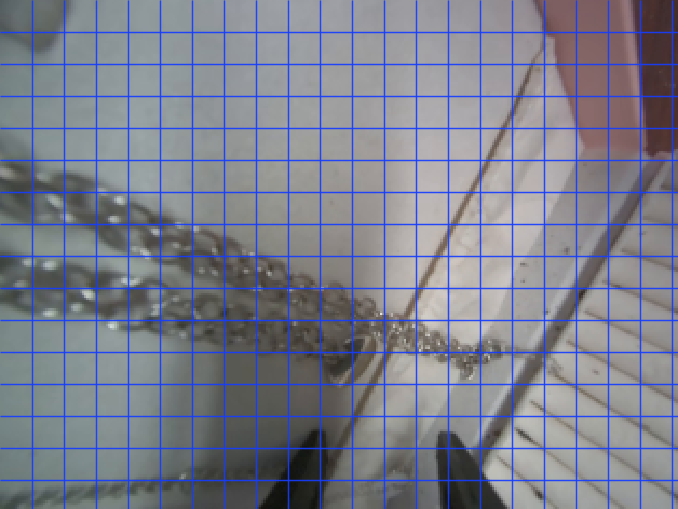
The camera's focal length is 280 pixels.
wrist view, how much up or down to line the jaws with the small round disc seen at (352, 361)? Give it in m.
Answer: 0.021 metres up.
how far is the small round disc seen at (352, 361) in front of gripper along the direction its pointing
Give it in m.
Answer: Around 0.008 metres.
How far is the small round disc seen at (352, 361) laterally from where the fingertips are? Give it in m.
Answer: 0.008 metres to the left.
